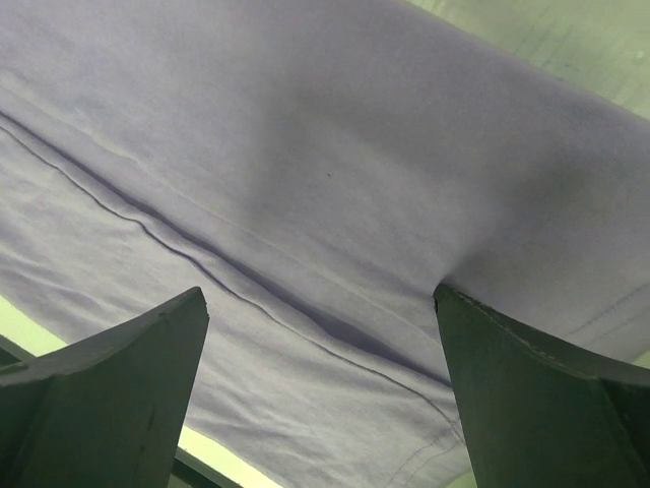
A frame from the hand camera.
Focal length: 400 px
Q: Estimate the camera's range to the spot at 125,235. Measure in cm. Roughly is fine.
A: 19
Q: Between the spot at 125,235 and the spot at 562,178, what's the distance (cm)? Roughly is fine.
A: 18
Q: Guess how far the spot at 627,105 is from the lens. Measure in cm. Roughly is fine.
A: 11
Q: Say which is more distant from the camera: the spot at 354,50 or the spot at 403,448.
A: spot at 403,448
Q: Please determine whether the spot at 262,282 is closer to the camera than the spot at 562,178. Yes or no?
A: no
Q: Distance of the spot at 627,105 relative to the spot at 403,448 (cm)? Roughly is fine.
A: 17
Q: What depth does the camera see the spot at 185,58 at (cm)? Roughly is fine.
A: 14
